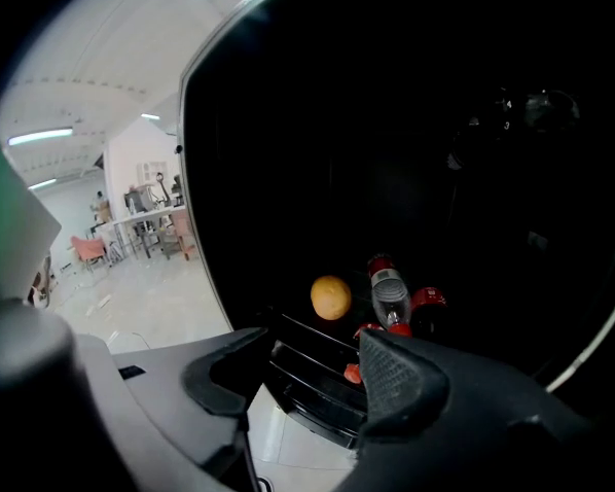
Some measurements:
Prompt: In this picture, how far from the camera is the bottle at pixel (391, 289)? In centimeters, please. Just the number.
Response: 25.1

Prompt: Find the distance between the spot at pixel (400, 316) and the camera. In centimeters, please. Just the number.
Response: 20.6

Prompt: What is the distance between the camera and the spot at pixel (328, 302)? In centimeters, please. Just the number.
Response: 23.1

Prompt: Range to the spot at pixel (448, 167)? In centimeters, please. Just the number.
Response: 22.4

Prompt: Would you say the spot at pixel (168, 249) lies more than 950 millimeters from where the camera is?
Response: yes

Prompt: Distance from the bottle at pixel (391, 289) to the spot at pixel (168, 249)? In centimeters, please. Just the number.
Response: 344.7

